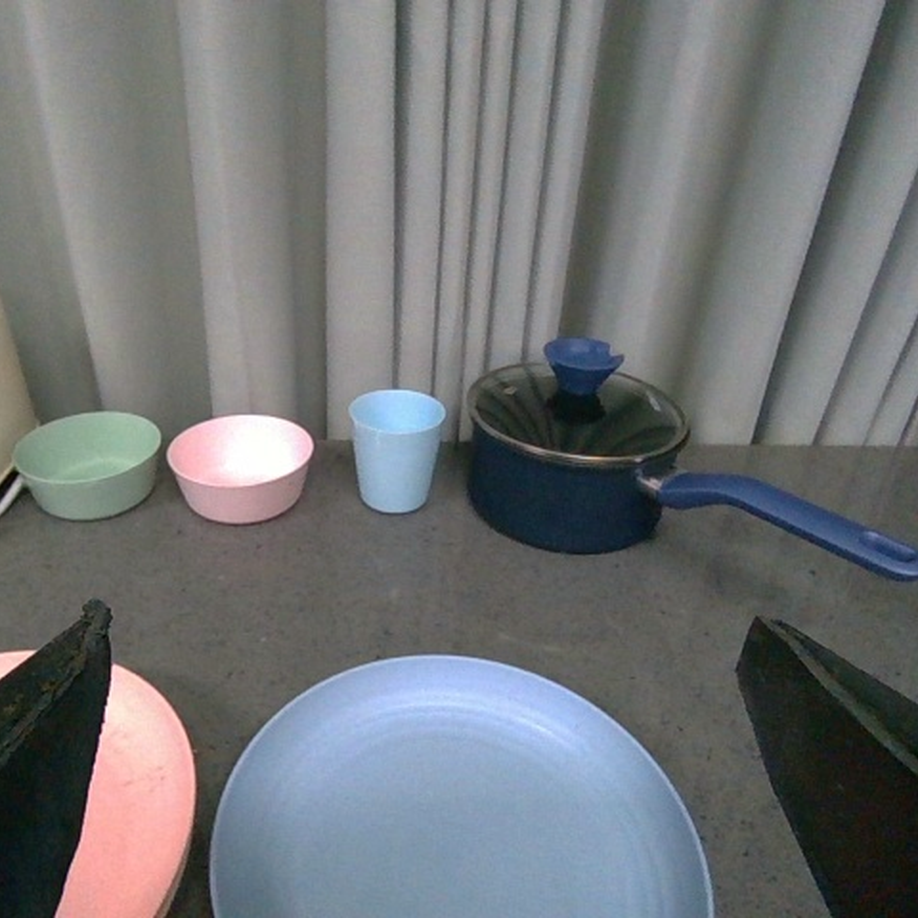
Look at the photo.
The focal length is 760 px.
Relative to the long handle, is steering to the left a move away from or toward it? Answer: away from
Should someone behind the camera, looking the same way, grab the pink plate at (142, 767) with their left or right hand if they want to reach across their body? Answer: right
